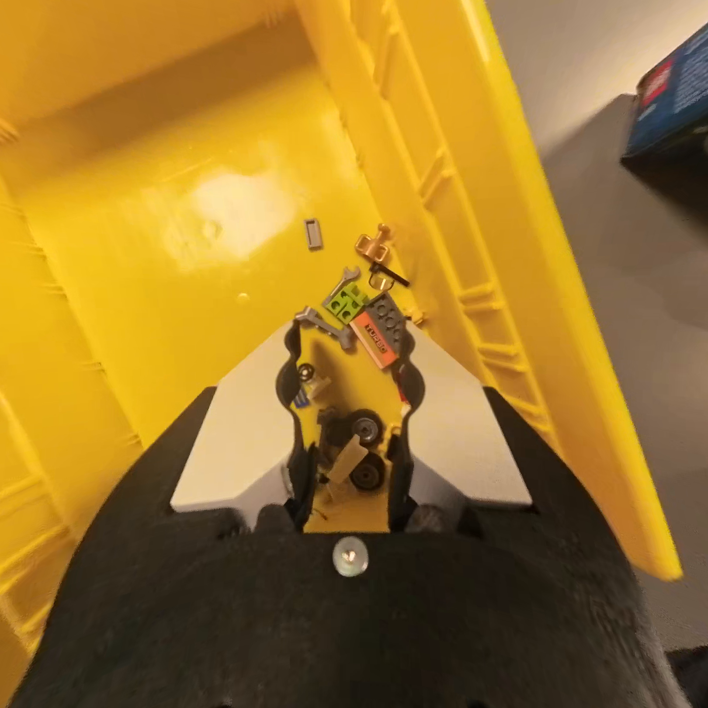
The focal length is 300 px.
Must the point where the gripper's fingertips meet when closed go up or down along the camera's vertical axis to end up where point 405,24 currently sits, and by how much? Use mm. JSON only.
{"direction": "up", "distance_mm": 85}

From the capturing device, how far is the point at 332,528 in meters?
0.176

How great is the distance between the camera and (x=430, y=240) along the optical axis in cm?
12.7

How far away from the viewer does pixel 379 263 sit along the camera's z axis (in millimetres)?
166

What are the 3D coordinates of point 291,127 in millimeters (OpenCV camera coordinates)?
(-34, -125, 163)

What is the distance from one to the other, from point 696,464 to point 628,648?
0.746 feet

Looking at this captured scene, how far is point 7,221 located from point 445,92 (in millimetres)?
217

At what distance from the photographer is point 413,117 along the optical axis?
105mm

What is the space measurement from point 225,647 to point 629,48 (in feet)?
0.986

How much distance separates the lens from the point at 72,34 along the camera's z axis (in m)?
0.135

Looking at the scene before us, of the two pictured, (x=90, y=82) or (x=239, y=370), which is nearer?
(x=239, y=370)

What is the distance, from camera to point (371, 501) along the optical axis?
0.174 m

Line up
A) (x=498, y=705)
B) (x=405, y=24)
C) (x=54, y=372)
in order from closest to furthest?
1. (x=498, y=705)
2. (x=405, y=24)
3. (x=54, y=372)

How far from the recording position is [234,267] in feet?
0.552

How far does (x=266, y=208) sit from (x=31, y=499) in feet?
0.554

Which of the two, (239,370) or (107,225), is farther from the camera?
(107,225)

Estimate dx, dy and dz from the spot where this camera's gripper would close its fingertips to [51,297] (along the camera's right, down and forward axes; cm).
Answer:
(-16.2, -1.5, 0.7)

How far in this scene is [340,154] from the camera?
0.165m

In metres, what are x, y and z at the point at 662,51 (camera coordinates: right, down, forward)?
(0.173, -0.170, 0.166)

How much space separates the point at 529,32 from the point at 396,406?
0.222 meters

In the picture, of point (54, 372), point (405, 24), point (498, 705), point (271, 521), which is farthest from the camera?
point (54, 372)

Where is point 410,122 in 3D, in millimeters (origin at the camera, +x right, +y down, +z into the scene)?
(21, -84, 108)

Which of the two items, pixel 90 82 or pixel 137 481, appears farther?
pixel 90 82

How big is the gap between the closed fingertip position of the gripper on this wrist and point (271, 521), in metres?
0.107

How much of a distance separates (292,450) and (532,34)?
249mm

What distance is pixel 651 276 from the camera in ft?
0.581

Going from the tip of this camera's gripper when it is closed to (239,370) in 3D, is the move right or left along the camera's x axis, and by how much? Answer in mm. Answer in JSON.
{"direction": "left", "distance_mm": 39}
